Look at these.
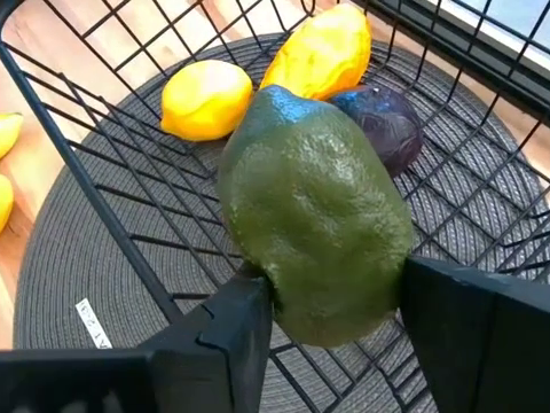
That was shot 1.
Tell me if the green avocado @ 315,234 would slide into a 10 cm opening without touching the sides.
yes
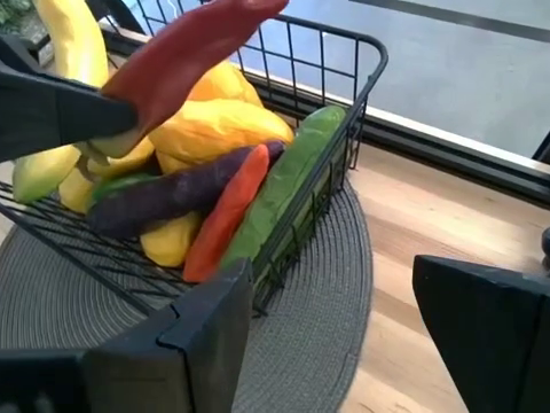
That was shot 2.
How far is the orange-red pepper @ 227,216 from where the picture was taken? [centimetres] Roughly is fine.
26
